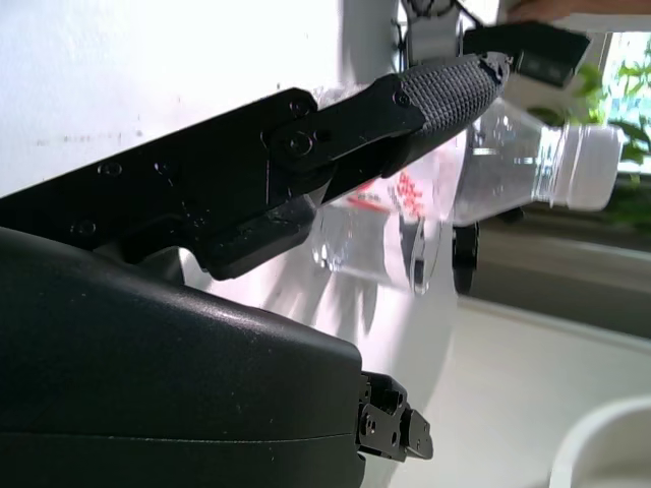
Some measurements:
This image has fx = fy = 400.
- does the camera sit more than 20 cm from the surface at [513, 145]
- no
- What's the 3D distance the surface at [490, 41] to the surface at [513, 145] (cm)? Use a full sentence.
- The distance separating the surface at [490, 41] and the surface at [513, 145] is roughly 20 cm.
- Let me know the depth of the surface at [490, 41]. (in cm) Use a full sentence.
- The distance between the camera and the surface at [490, 41] comes out to 31 cm.
